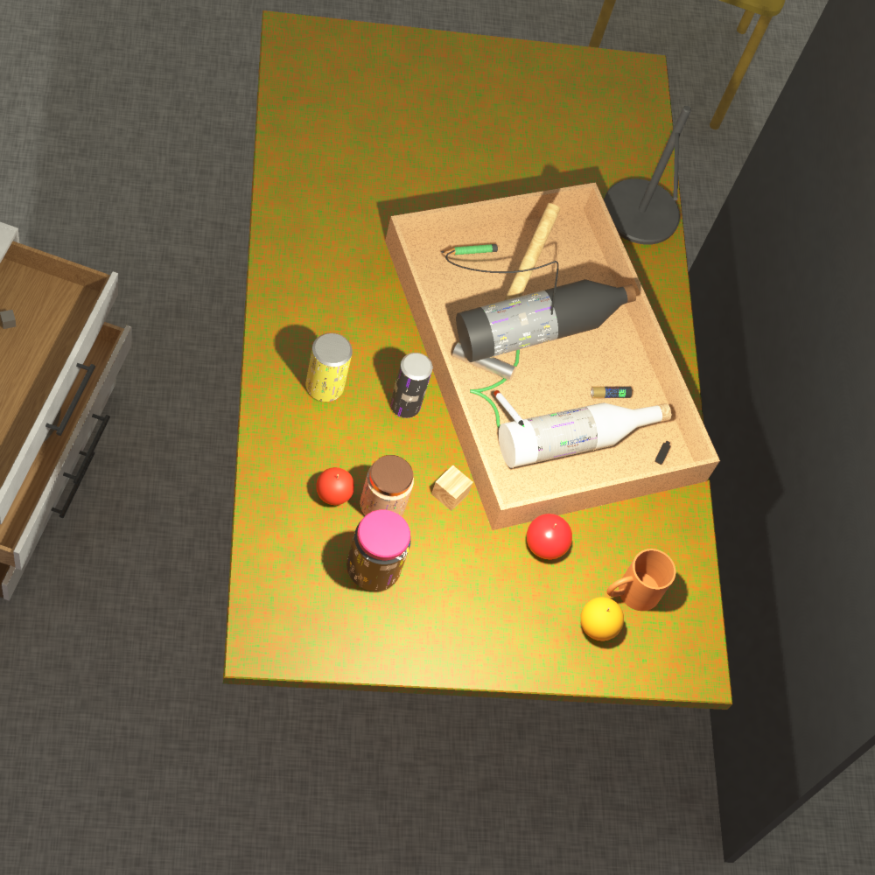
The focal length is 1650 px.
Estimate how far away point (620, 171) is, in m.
3.161
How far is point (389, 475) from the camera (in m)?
2.621
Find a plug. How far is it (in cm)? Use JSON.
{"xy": [662, 452], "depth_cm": 285.3}
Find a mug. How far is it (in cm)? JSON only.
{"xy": [645, 580], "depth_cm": 272.9}
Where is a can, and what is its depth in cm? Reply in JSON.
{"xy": [328, 367], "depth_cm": 269.9}
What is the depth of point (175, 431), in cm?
372.8
